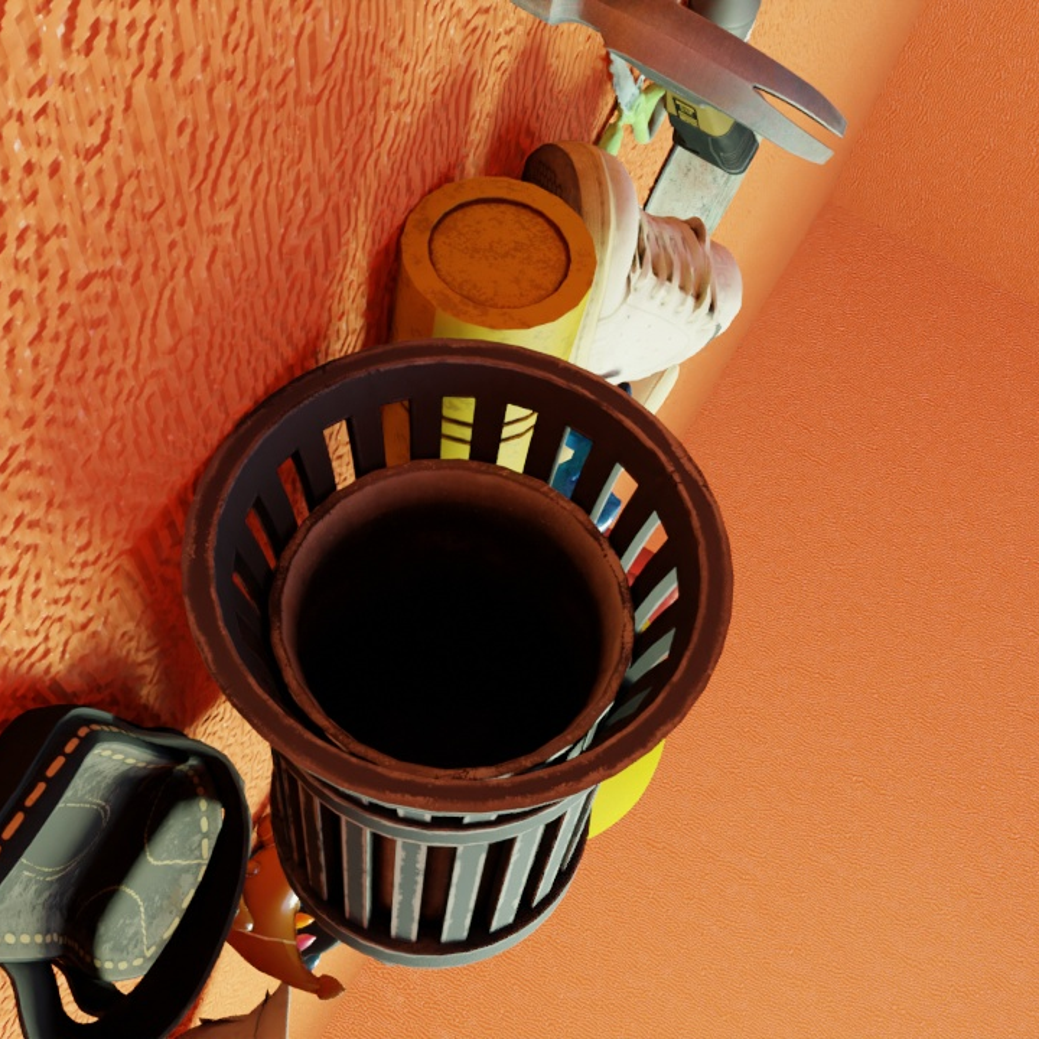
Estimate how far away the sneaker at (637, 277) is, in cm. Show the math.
Opposite edges: (573, 141), (635, 381)
True size across the view ~ 11.6 cm
Size in pixels = sqrt((635 - 573)**2 + (381 - 141)**2) = 248 px
Focal length ~ 1320 px
Depth = focal length * true size / size in pixels = 1320 * 11.6 / 248 = 61.7 cm
